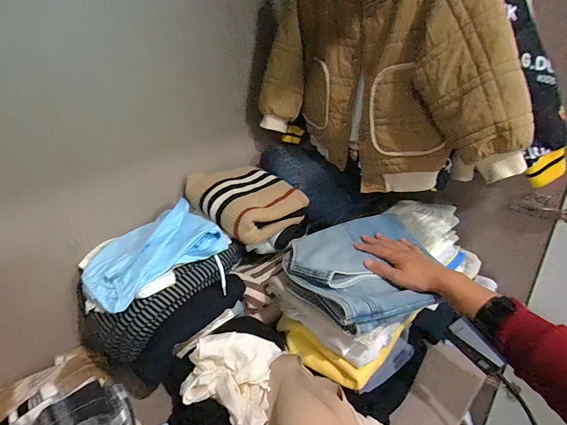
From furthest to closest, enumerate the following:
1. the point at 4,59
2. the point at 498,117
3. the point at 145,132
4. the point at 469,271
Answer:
1. the point at 469,271
2. the point at 145,132
3. the point at 4,59
4. the point at 498,117

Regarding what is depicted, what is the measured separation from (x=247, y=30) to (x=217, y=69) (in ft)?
0.32

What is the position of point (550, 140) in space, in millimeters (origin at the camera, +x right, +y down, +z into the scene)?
(445, -121, 516)

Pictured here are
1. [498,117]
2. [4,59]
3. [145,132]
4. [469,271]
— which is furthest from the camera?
[469,271]

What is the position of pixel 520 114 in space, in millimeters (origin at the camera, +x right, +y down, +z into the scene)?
(289, -120, 377)

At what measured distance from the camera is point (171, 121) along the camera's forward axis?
24.76 inches

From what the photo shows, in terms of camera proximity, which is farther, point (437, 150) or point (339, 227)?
point (339, 227)

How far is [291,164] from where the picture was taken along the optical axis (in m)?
0.69

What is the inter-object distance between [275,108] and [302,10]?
0.601 ft

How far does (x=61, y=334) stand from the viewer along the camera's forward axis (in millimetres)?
578

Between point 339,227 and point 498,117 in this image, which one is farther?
point 339,227

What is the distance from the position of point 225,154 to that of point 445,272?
50.5 cm

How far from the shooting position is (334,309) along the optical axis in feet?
1.42

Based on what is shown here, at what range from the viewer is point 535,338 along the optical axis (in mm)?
367

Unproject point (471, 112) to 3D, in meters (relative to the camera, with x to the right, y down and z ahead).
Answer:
(0.243, -0.130, 0.400)

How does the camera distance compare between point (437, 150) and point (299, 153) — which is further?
point (299, 153)

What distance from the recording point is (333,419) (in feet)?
1.28

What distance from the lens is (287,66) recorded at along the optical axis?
1.994 ft

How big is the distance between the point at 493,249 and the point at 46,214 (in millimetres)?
897

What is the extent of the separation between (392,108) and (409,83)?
4.8 centimetres

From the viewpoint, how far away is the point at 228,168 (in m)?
0.72

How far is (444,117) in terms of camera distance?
0.44 metres

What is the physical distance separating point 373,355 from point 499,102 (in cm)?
38.7
